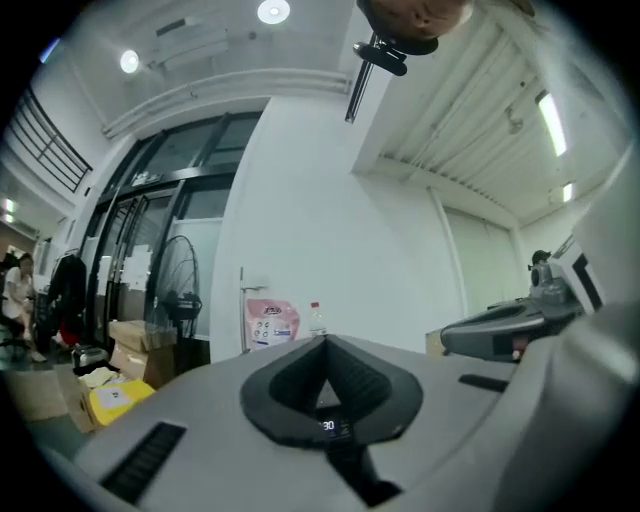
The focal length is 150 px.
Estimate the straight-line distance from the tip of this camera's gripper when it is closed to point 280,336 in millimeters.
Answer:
502

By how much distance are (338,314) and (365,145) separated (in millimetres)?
1442

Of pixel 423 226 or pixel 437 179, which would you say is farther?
pixel 437 179

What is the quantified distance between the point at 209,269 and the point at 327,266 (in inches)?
44.32

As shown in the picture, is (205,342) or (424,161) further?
(424,161)

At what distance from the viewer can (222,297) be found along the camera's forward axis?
92.5 centimetres

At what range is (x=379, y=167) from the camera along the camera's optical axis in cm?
143.7

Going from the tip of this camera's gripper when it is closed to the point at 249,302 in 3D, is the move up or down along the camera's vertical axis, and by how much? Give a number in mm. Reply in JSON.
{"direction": "down", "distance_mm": 116}

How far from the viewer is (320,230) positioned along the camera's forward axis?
1190 millimetres

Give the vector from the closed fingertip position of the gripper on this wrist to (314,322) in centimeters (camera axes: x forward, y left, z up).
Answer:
(42.0, 3.6, -18.0)

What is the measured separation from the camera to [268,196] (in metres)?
1.207

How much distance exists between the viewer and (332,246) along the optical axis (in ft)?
3.831

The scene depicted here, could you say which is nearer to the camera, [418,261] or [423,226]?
[418,261]

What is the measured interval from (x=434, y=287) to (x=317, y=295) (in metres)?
1.121

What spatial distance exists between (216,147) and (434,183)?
10.759 feet

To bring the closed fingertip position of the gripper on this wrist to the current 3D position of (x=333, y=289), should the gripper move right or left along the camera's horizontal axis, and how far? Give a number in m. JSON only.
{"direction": "right", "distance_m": 0.075}

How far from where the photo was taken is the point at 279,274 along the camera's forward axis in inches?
41.15

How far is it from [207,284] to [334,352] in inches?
61.52

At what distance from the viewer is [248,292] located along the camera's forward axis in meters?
0.968

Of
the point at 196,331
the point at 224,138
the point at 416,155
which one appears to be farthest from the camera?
the point at 224,138

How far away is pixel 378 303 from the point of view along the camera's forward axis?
110.3 centimetres

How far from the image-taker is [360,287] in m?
1.115

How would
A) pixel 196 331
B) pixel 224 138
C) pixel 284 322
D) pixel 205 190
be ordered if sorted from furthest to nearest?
1. pixel 224 138
2. pixel 205 190
3. pixel 196 331
4. pixel 284 322

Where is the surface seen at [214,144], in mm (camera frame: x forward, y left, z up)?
(1807, 1765, 1886)

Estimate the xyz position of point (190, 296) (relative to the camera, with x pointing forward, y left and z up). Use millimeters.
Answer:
(725, 791, -225)

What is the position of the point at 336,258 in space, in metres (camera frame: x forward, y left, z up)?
(1.146, -0.110, 0.004)

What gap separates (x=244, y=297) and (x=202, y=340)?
783 mm
